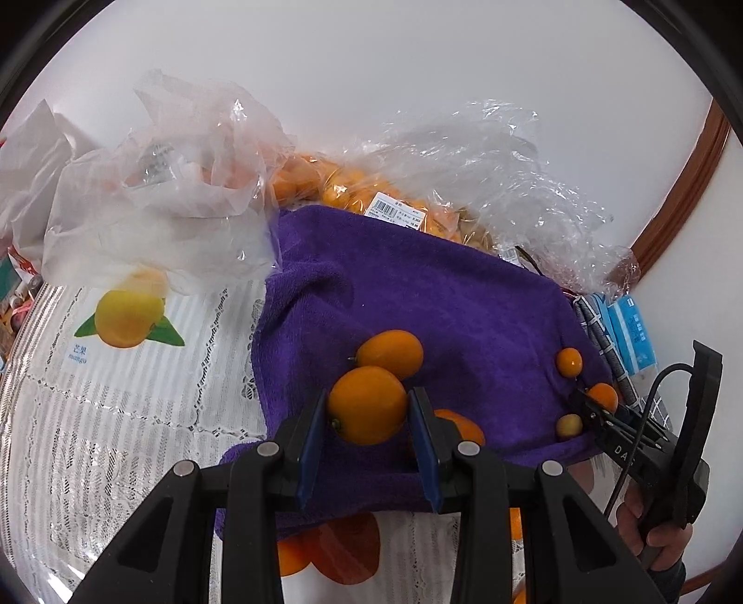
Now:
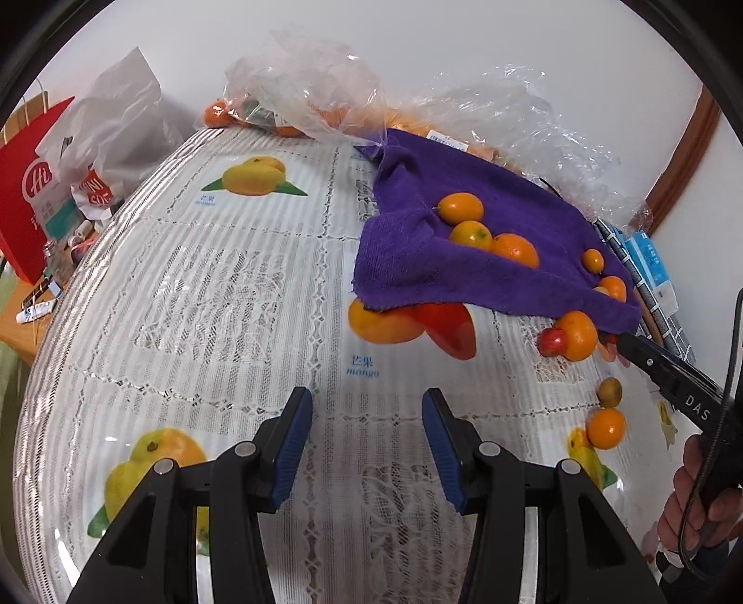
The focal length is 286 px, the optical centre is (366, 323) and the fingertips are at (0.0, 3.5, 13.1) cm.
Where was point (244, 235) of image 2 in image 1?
[112, 421]
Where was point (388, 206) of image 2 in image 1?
[268, 392]
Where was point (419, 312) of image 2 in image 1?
[306, 541]
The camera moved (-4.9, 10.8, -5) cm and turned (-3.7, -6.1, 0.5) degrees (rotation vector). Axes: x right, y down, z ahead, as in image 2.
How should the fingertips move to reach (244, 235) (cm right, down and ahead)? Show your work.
Match in image 1: (112, 421)
Lens distortion: too large to triangulate
Estimated depth ~ 17.2 cm
Right of the camera ~ -8.2 cm
Down from the camera ~ -5.9 cm
Offset = (right, down, depth) - fingertips = (-8.2, -5.9, 17.2) - (0.0, 3.5, 13.1) = (-8.2, -9.4, 4.1) cm
Between the fingers? no
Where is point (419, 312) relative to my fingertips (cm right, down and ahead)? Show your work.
Match in image 1: (306, 541)
Lens distortion: too large to triangulate
Estimated depth ~ 17.1 cm
Right of the camera = (x - centre x) * depth / focal length = (419 - 366) * 17.1 / 286 = 3.2 cm
Down from the camera = (y - centre y) * depth / focal length = (312 - 323) * 17.1 / 286 = -0.7 cm
Offset = (right, down, depth) - fingertips = (3.2, -0.7, 17.1) - (0.0, 3.5, 13.1) = (3.2, -4.2, 4.0) cm
Between the fingers? no
